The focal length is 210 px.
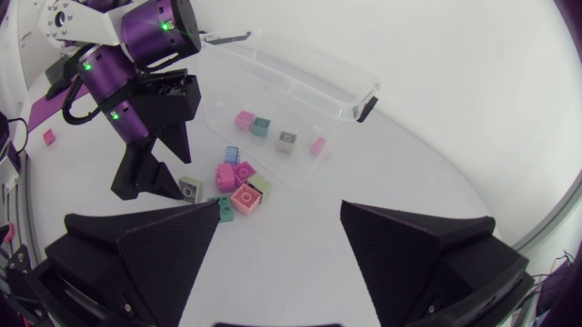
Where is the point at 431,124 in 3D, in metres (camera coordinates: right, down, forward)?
(0.468, -0.089, 0.526)

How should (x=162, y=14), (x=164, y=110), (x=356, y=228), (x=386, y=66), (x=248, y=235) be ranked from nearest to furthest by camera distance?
(x=356, y=228) → (x=162, y=14) → (x=164, y=110) → (x=248, y=235) → (x=386, y=66)

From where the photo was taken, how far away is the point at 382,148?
472mm

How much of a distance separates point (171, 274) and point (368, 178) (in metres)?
0.393

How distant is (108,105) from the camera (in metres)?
0.133

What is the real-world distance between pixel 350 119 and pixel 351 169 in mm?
213

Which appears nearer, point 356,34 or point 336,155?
point 336,155

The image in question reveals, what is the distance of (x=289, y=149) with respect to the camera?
32.6 centimetres

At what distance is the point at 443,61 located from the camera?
41.4 centimetres

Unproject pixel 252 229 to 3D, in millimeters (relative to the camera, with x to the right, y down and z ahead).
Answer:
(-42, 105, 269)

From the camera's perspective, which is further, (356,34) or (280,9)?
(280,9)

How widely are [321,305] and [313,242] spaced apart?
3.64 inches

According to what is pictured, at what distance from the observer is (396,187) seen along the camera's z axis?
1.260 feet

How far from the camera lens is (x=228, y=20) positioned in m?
0.773

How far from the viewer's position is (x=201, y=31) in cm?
87.7

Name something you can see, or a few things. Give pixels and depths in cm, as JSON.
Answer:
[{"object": "container", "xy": [300, 71], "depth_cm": 40.1}]

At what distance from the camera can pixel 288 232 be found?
27.7 centimetres

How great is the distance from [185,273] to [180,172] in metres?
0.274
